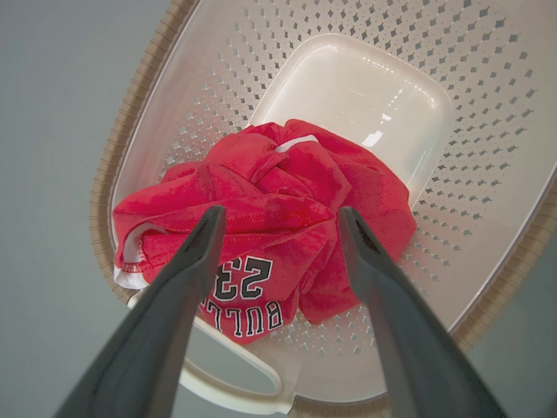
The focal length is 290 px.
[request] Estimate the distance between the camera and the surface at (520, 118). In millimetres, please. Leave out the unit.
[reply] 206
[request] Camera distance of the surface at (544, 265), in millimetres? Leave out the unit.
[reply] 303
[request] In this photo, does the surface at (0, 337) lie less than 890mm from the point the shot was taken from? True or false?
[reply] true
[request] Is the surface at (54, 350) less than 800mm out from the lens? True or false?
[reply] true
